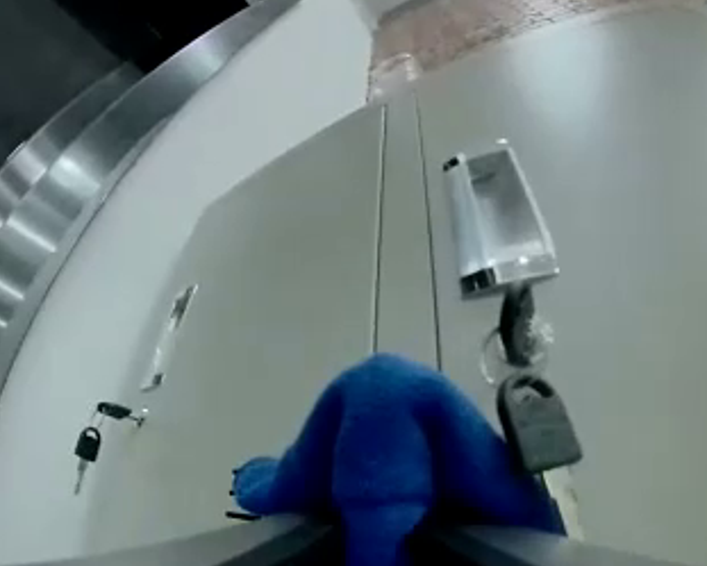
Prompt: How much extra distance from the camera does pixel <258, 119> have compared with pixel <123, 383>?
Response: 40.6 centimetres

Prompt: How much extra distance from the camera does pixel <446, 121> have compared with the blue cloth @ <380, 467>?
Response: 15.6 centimetres

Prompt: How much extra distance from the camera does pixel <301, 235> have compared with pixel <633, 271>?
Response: 15.0 centimetres

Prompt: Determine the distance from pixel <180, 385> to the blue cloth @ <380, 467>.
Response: 21.5 centimetres

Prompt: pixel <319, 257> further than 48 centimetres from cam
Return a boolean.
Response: false

